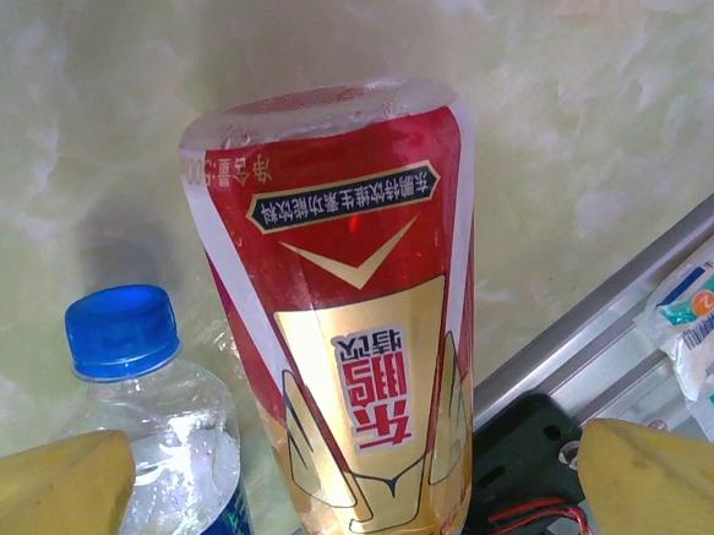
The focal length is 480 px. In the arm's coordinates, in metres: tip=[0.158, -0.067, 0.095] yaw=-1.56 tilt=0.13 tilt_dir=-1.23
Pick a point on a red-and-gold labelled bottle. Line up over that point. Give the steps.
Red-and-gold labelled bottle: pixel (350, 322)
Where the gripper would land: (342, 380)
Error right in the image ≈ 0.002 m
Error up in the image ≈ 0.016 m
Image right, in the arm's axes = (cos(yaw), sin(yaw)) = (cos(-1.56), sin(-1.56)) = (0.011, -1.000)
Image up, in the arm's axes = (-sin(yaw), cos(yaw)) = (1.000, 0.011)
Move = error right · image right + error up · image up = 0.002 · (0.011, -1.000) + 0.016 · (1.000, 0.011) = (0.016, -0.002) m
New position = tip + move = (0.158, -0.067) + (0.016, -0.002) = (0.174, -0.069) m
Length of the move = √(0.016² + (-0.002)²) = 0.016 m
Lined up already (within 0.02 m)? 0.016 < 0.02, so yes
